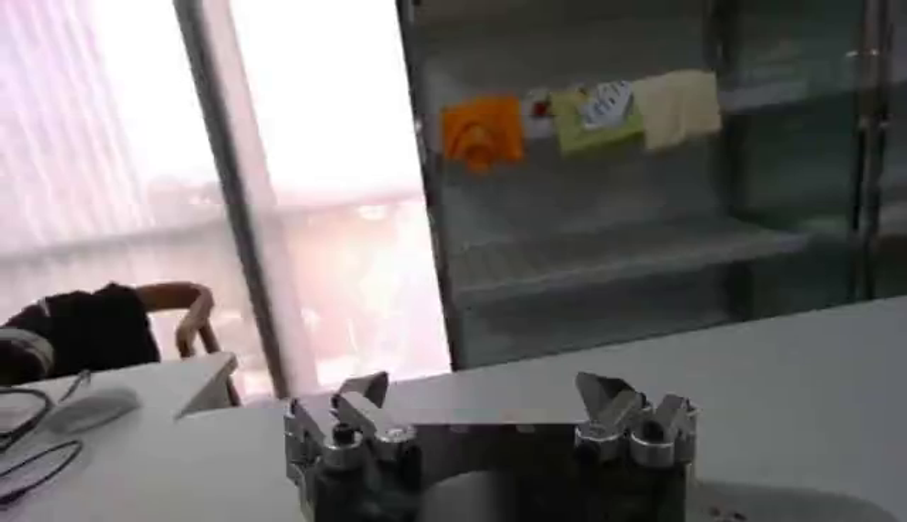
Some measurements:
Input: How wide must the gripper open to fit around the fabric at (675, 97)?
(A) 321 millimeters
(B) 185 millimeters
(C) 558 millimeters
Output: B
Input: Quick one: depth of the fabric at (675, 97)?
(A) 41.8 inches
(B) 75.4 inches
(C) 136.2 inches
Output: A
